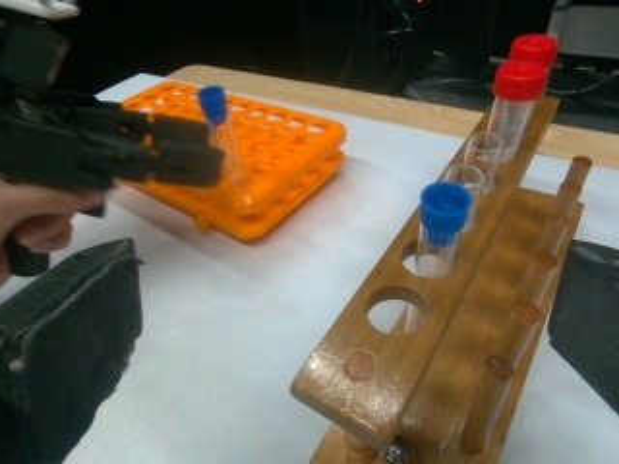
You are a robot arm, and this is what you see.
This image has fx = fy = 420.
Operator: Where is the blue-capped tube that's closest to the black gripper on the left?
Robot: It is standing in the orange plastic rack.
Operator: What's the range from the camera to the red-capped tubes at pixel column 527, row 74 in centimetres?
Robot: 18.5
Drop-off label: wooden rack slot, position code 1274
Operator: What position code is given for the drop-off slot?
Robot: The position code for the drop-off slot is 1274.
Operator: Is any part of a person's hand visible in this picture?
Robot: Yes, at the left edge.
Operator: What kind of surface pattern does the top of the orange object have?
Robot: A grid of round holes.
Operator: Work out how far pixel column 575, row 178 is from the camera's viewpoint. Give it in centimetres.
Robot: 23.1
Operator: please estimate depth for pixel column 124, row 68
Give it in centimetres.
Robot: 131.8
